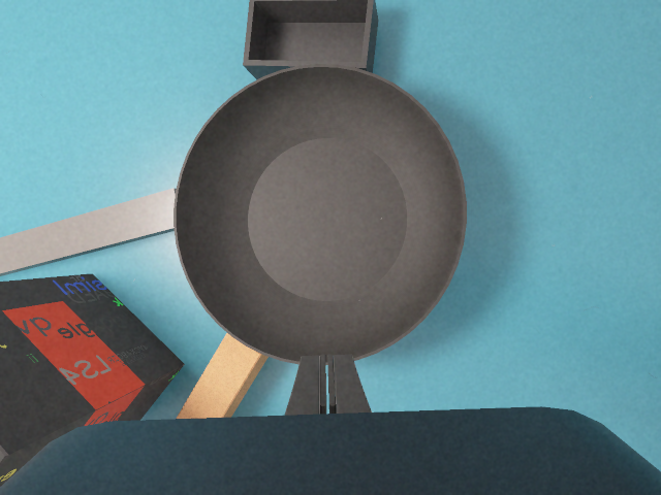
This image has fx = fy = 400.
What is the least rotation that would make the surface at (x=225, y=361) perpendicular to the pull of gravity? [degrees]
0
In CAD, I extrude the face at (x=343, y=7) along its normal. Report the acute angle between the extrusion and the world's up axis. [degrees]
90
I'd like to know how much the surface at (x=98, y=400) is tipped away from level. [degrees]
90
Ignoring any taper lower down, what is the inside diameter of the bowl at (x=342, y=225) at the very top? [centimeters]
16.7
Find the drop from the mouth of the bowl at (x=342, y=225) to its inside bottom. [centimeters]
3.9
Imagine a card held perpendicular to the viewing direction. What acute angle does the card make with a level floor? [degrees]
12
